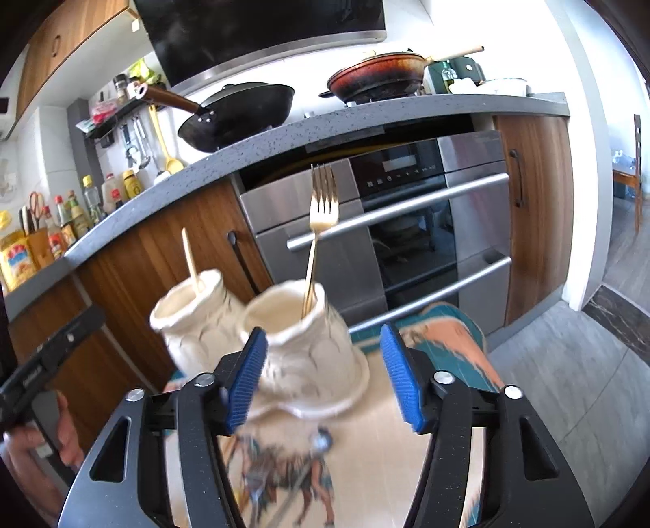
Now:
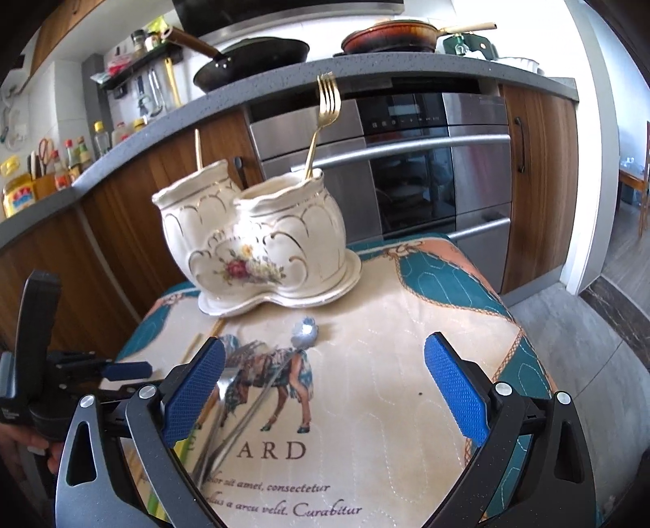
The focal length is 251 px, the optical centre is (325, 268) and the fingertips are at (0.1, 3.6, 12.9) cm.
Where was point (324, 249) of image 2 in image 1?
[333, 374]
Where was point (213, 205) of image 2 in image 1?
[216, 335]
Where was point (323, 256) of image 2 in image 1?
[333, 379]
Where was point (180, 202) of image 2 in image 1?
[182, 332]
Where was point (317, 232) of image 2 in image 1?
[325, 363]
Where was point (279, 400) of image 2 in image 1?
[305, 501]
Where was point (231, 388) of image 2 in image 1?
[261, 491]
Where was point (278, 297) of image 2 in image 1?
[291, 407]
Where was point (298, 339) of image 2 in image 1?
[315, 450]
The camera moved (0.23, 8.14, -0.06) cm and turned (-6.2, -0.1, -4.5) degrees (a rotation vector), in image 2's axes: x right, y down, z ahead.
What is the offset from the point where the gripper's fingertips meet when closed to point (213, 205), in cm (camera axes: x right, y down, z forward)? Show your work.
In image 1: (216, 335)
Lens distortion: too large to triangulate
Depth ≈ 19.4 cm
Right of the camera ≈ -9.5 cm
Down from the camera ≈ -5.4 cm
From the fingertips = (right, down, depth) − fingertips = (-9.5, -5.4, 19.4) − (0.1, 3.6, 12.9) = (-9.6, -9.0, 6.5) cm
Between the fingers? no
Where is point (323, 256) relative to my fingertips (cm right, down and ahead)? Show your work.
In image 1: (333, 379)
Lens distortion: too large to triangulate
Depth ≈ 20.5 cm
Right of the camera = (x − centre x) × depth / focal length = (323 − 325) × 20.5 / 251 = -0.2 cm
Down from the camera = (y − centre y) × depth / focal length = (256 − 268) × 20.5 / 251 = -1.0 cm
From the fingertips = (right, down, depth) − fingertips = (-0.2, -1.0, 20.5) − (0.1, 3.6, 12.9) = (-0.3, -4.6, 7.6) cm
Between the fingers? no
